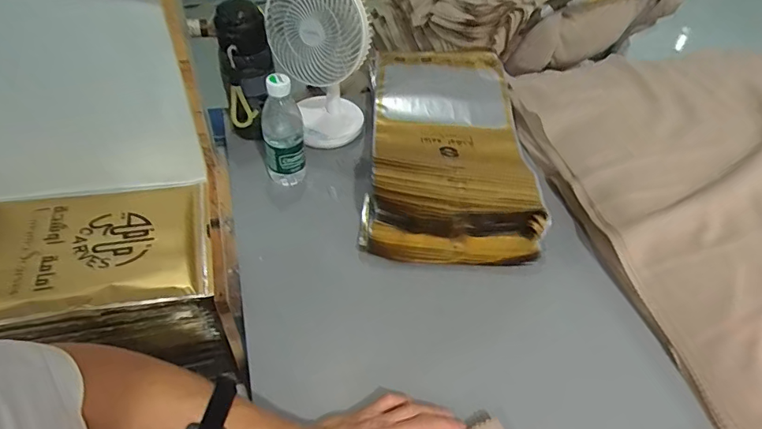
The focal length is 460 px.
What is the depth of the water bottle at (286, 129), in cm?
69.1
